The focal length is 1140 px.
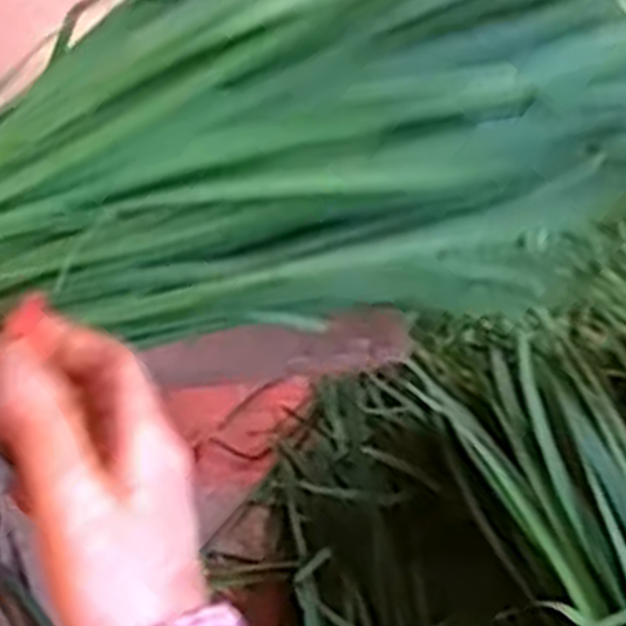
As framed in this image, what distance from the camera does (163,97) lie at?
39.3 centimetres

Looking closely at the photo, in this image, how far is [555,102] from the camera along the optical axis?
416 millimetres

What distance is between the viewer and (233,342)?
1.714 feet

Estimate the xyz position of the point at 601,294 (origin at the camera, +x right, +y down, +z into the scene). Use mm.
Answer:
(171, -9, 713)

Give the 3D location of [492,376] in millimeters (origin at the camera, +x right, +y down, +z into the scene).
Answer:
(103, 38, 682)

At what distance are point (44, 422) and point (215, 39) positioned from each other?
146mm

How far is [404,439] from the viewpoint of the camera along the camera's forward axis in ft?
2.573

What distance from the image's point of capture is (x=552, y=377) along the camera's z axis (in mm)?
672

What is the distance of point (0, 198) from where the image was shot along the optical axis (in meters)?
0.393

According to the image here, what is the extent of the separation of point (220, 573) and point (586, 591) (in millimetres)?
322

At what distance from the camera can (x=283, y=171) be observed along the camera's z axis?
1.318ft

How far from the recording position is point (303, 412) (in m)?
0.928

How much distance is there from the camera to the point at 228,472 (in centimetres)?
90.2

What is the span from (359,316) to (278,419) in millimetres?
401

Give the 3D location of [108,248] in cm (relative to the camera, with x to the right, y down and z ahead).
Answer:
(-7.2, -2.3, 39.8)
